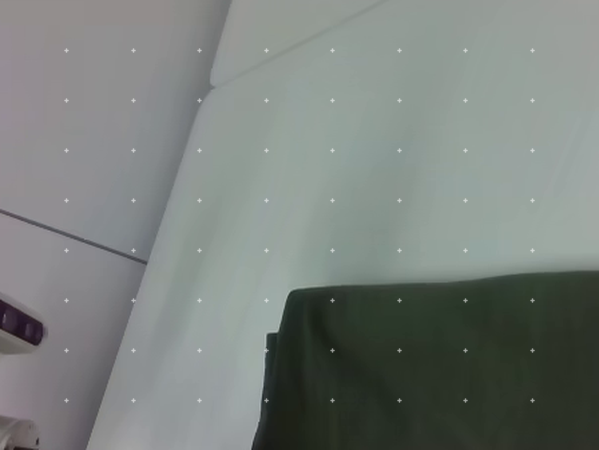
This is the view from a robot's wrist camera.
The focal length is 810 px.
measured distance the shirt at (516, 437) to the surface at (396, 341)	108 mm
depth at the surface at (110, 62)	918 mm
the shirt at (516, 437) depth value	342 mm
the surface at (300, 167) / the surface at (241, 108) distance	192 mm
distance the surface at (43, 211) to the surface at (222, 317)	296 mm
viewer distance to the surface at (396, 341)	439 mm
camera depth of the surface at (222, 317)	679 mm
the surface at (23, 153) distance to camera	865 mm
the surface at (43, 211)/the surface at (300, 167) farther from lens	The surface at (43, 211)
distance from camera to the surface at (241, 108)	821 mm
